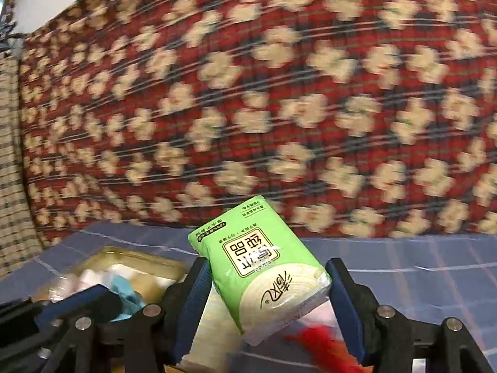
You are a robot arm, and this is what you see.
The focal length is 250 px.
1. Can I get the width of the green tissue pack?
4.7 centimeters
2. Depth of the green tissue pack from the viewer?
10.6 centimeters
